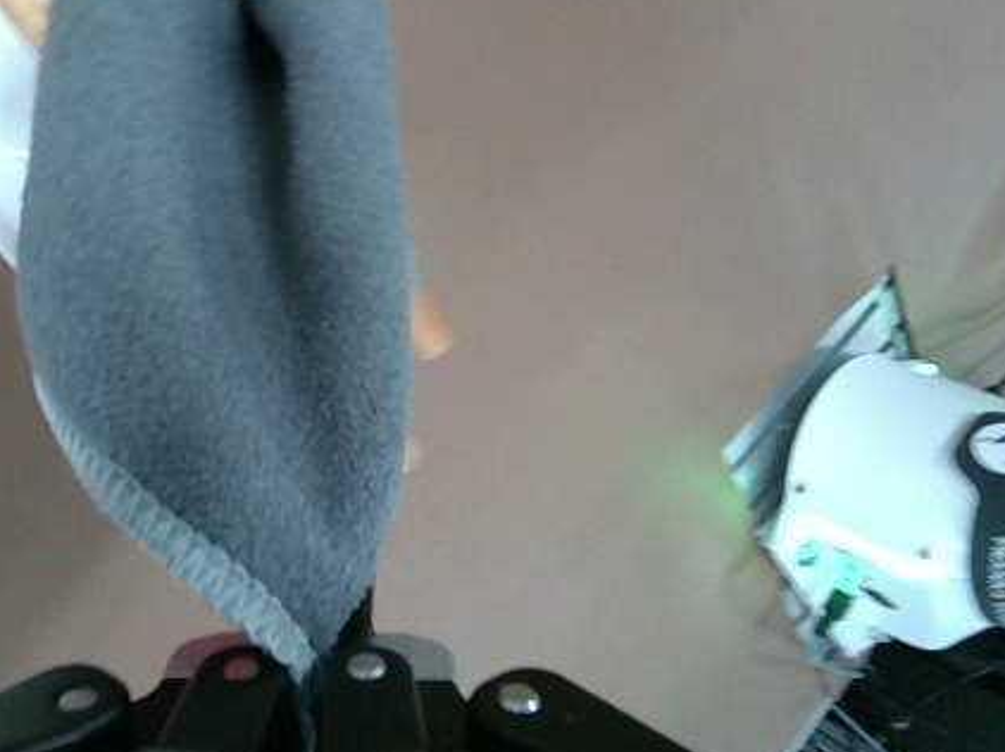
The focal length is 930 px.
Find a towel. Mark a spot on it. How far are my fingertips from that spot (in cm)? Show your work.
Where the fingertips would meet: at (325, 594), depth ≈ 16.4 cm
Towel: at (215, 277), depth ≈ 13.5 cm
Ahead = object depth - fingertip depth = 13.5 - 16.4 = -2.9 cm
Right of the fingertips ≈ -1.4 cm
Down from the fingertips ≈ -5.8 cm
Total distance = sqrt(ahead^2 + right^2 + down^2) = sqrt((-2.9)^2 + (-1.4)^2 + (-5.8)^2) = 6.6 cm
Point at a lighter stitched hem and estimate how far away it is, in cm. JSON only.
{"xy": [151, 522], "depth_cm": 12.3}
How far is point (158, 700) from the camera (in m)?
0.118
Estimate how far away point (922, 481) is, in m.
0.527
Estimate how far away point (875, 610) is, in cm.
60.3
